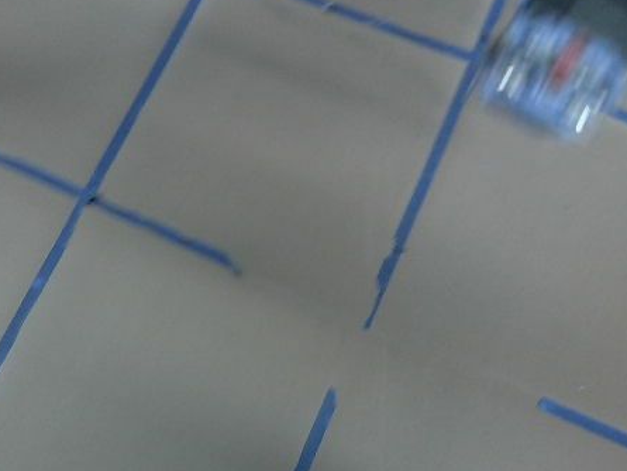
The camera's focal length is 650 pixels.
Operator: How much is the distance from pixel (369,58) to pixel (7,271)? (in centimetres)
Robot: Just about 34.1 cm.
Operator: I'd like to know the distance between pixel (574,282) and pixel (224,69). (in centimetres)
Robot: It comes to 32.8 cm.
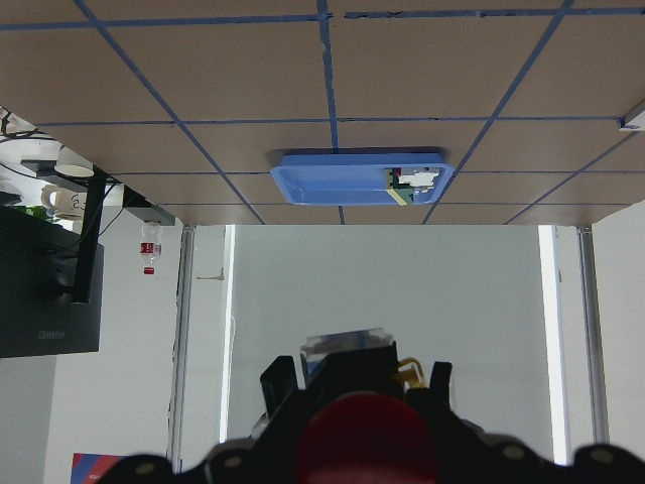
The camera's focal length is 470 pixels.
Operator: How much is the distance from pixel (85,366) to pixel (197,34)? (in centimetres)
Robot: Just about 256.4 cm.
Operator: I'd like to know the distance between pixel (271,290) and pixel (423,313). (in centimetres)
Robot: It comes to 83.1 cm.
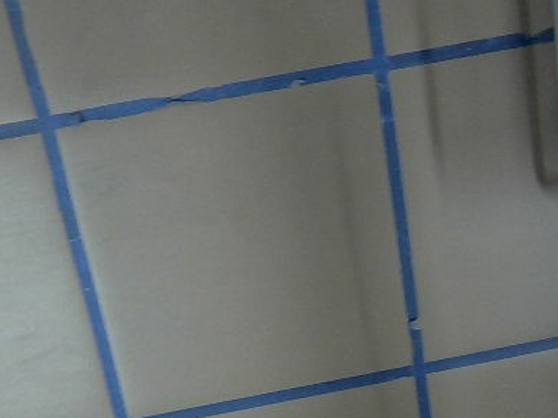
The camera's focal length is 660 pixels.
Operator: How much is the distance from pixel (189,283) to pixel (114,387)? (in centimetres)
Robot: Just about 10.2 cm.
Operator: I'd like to know the distance between pixel (406,323) and pixel (406,403). (in centimetres)
Robot: It comes to 7.0 cm.
